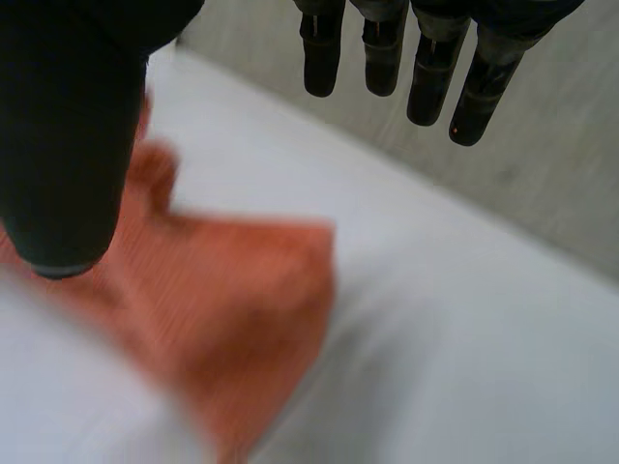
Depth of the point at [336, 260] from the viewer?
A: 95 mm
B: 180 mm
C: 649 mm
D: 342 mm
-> D
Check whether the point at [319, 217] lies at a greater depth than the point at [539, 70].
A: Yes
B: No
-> B
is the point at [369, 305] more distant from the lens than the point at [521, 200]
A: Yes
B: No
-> B
